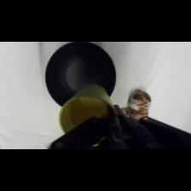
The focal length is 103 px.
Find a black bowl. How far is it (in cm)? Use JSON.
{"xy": [78, 72], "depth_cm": 30.9}
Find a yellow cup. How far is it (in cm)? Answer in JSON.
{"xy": [85, 110], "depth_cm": 20.2}
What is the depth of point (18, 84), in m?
0.303
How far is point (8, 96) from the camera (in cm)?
30.9
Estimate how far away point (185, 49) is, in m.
0.328
